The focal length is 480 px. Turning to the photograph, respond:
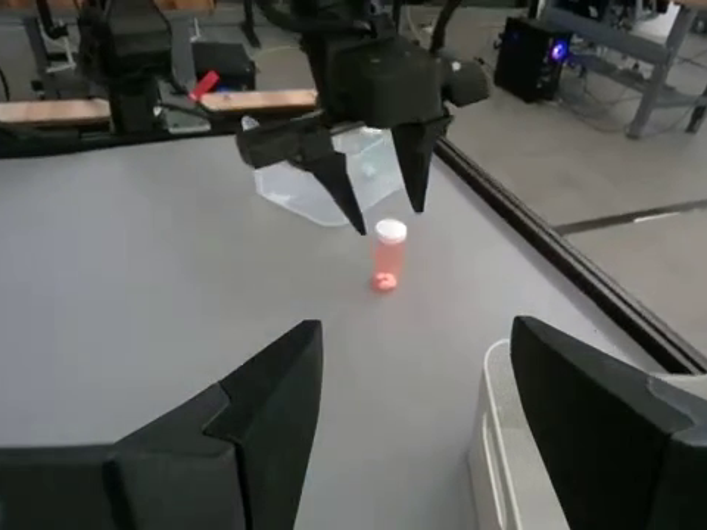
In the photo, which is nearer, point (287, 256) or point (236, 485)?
point (236, 485)

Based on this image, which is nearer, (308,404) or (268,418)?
(268,418)

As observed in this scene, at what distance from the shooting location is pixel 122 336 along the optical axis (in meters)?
0.362

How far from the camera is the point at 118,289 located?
0.400 meters

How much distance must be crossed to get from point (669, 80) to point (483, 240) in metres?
3.719

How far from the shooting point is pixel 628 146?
2.854m

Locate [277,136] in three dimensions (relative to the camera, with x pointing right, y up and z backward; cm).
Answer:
(-4.7, 8.0, -30.1)

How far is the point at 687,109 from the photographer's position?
10.612 ft

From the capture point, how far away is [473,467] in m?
0.277

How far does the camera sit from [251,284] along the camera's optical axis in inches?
16.31

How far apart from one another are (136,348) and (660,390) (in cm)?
35.2

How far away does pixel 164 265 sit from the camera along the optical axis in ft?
1.401

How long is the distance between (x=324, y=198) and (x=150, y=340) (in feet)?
0.728

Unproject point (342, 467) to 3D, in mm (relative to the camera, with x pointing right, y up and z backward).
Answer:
(-6, -121, -289)

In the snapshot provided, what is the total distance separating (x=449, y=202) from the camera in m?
0.540

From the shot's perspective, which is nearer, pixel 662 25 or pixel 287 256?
pixel 287 256

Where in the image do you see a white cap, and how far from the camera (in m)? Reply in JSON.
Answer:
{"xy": [391, 230], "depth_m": 0.392}

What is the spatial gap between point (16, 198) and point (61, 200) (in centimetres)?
4.2
